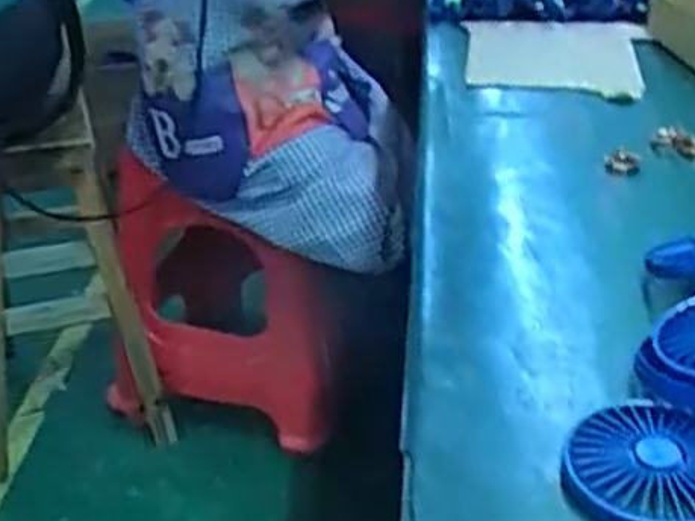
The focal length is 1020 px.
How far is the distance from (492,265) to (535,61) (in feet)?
1.277

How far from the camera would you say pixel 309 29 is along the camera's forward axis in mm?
1415

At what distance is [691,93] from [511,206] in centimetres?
28.8

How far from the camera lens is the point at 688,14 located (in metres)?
1.029

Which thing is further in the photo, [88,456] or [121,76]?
[121,76]

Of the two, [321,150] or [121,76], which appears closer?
[321,150]

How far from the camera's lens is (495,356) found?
590 mm

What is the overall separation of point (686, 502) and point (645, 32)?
696mm

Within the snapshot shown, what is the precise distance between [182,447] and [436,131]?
0.846 m

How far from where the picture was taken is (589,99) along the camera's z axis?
2.991 ft

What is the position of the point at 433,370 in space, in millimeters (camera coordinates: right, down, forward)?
(48, 61, 570)

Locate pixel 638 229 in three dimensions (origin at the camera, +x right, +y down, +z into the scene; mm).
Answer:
(207, -22, 718)

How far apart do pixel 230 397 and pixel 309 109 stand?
45.3cm

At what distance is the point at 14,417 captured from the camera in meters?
1.576

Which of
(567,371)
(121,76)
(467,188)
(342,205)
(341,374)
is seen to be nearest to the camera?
(567,371)

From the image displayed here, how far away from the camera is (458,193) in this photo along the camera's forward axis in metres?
0.751

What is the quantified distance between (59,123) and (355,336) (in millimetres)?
472

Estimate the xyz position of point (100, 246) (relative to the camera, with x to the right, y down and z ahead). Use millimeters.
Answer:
(-340, -20, 1432)

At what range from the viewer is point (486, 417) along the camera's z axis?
55.0cm

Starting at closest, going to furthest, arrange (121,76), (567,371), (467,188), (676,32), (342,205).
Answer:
(567,371), (467,188), (676,32), (342,205), (121,76)

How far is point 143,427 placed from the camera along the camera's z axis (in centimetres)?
156.4

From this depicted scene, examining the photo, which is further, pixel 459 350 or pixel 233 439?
pixel 233 439

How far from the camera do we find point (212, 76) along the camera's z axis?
53.71 inches
